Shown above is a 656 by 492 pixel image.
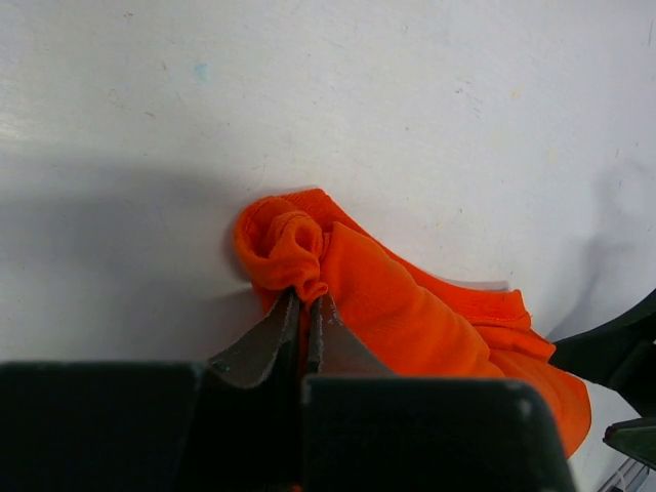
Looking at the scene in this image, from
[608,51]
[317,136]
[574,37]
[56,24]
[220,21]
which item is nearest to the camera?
[56,24]

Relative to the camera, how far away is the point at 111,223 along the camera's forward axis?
119 millimetres

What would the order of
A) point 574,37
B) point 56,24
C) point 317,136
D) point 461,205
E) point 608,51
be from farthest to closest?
point 608,51 → point 574,37 → point 461,205 → point 317,136 → point 56,24

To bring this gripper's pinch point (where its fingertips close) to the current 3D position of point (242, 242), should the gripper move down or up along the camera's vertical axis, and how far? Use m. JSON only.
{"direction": "up", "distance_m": 0.020}

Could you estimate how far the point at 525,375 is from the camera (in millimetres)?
239

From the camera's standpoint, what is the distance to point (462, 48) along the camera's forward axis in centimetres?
21.6

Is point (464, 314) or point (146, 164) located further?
point (464, 314)

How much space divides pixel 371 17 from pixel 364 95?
0.033 metres

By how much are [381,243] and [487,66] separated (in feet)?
0.426

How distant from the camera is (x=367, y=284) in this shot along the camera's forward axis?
16.4 cm

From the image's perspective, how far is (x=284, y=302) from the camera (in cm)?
12.5

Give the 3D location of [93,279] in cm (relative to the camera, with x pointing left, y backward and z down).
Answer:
(6.9, -11.8, 0.9)

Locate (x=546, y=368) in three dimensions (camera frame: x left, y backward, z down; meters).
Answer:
(-0.142, -0.257, 0.077)

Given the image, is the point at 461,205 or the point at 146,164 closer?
the point at 146,164

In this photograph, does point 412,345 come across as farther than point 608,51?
No

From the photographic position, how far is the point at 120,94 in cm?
11.6

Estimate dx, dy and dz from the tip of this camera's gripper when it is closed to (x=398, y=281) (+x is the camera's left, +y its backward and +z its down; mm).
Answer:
(-36, -20, -4)

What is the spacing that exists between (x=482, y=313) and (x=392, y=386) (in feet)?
0.772

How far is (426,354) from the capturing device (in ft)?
0.582

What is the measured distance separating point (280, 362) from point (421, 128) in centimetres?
15.9

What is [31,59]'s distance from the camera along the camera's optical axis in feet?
0.336

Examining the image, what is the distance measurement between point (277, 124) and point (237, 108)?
17mm

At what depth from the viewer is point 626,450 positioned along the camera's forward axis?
0.776 feet

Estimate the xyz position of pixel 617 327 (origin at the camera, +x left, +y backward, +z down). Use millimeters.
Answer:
(-234, -319, 63)

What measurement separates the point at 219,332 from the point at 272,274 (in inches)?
1.20

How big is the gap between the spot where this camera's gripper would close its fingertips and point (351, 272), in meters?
0.022

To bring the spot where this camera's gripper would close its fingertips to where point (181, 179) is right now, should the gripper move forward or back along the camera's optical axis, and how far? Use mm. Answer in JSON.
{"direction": "back", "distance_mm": 18}
